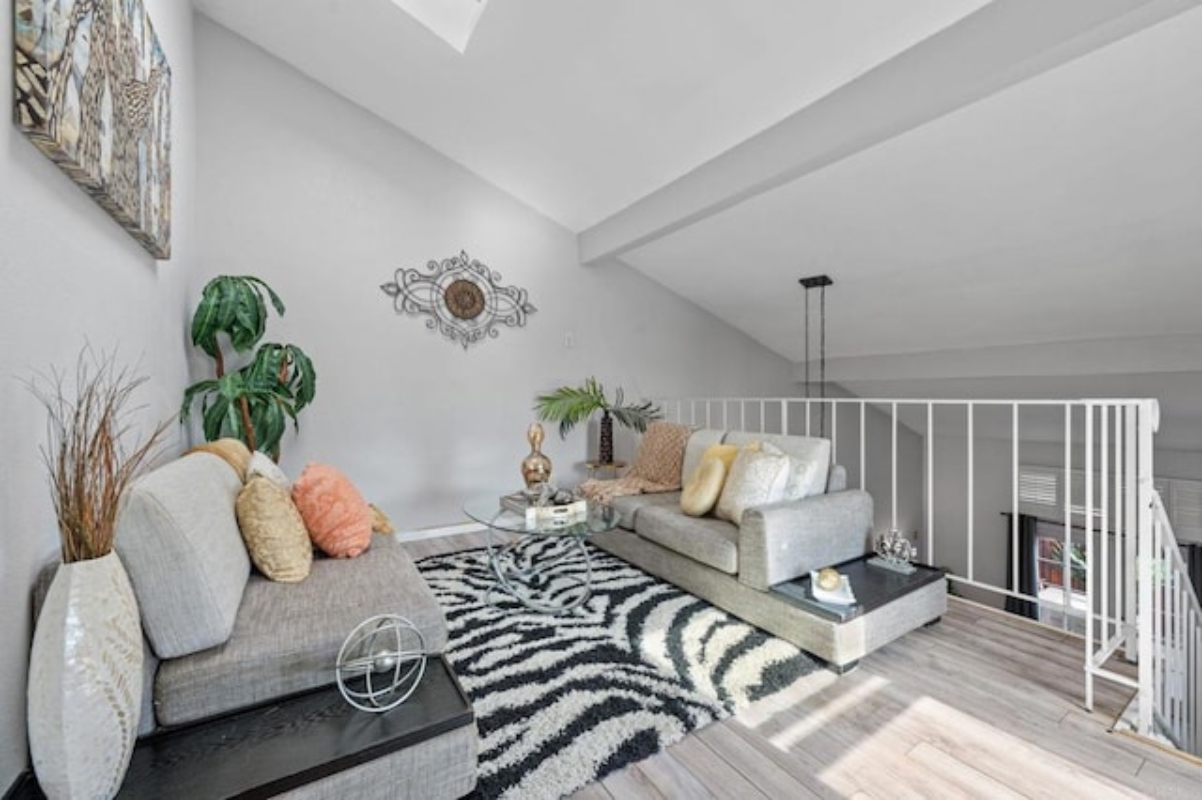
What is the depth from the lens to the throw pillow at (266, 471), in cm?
206.7
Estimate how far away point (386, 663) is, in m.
1.36
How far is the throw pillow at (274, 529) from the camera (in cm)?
166.7
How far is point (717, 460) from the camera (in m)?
2.77
